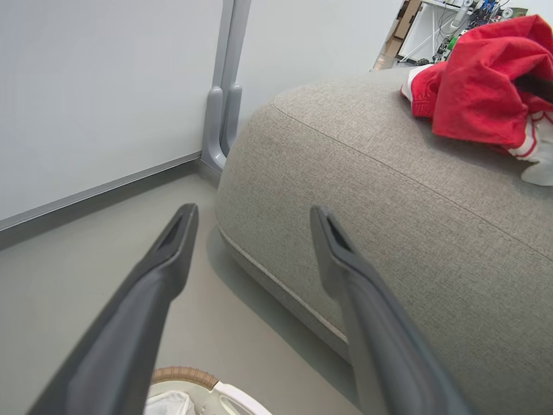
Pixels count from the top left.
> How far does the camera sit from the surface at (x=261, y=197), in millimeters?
It's 364 millimeters away.
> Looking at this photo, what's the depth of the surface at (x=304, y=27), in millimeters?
Depth: 731 millimeters.
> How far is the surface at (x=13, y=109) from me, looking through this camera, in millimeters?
About 314 millimeters.
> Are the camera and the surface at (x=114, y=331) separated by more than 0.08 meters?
No
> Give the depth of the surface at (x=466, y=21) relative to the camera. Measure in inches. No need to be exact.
Looks like 93 inches.
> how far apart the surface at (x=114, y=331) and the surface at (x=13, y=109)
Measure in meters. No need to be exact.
roughly 0.42 meters
